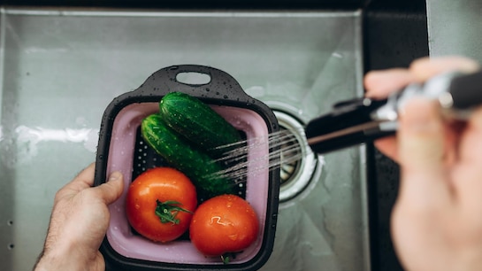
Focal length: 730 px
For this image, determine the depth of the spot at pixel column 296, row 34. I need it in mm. Looks like 926mm.
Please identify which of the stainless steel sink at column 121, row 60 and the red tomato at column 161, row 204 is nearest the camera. The closer one is the red tomato.
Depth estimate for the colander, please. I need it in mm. About 822mm.
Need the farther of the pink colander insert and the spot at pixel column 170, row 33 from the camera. The spot at pixel column 170, row 33, by depth.
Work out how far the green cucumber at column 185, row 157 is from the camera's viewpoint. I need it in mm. I'd say 782mm.
